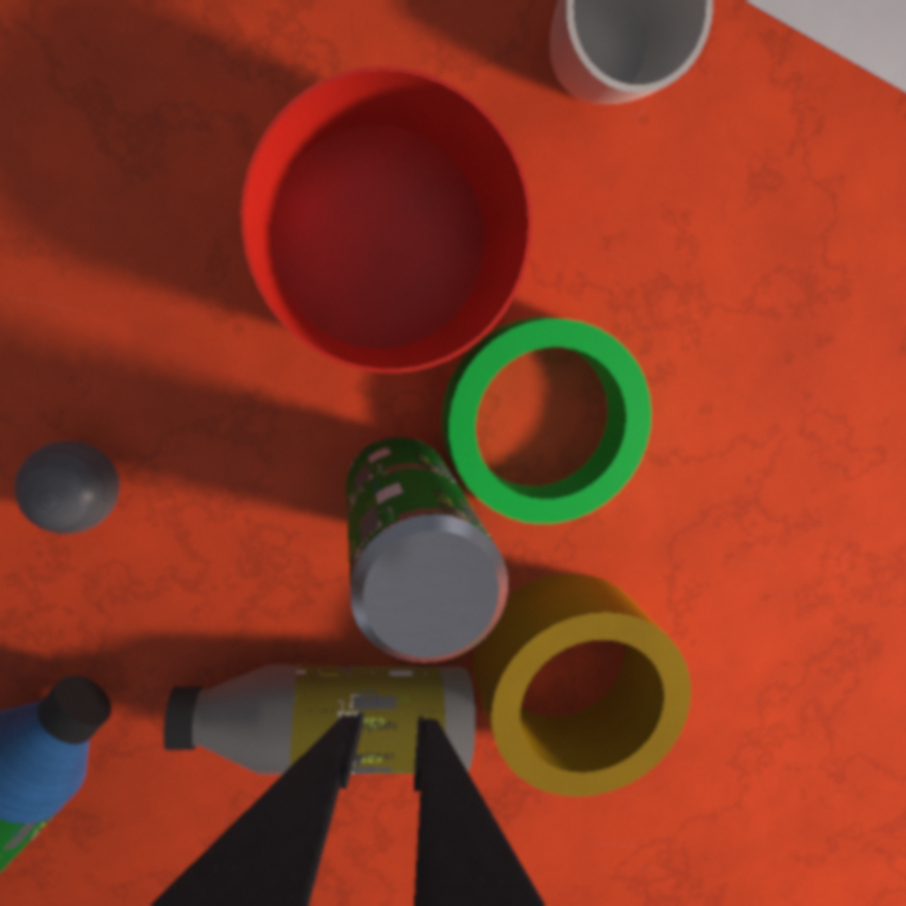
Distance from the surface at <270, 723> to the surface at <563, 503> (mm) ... 177 mm
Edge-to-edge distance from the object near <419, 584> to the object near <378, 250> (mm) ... 39 mm
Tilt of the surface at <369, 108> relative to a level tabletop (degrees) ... 87 deg
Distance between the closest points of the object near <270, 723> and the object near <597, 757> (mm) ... 8 mm
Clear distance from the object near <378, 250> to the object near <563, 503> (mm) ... 14 mm
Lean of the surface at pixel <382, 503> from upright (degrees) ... 0 deg
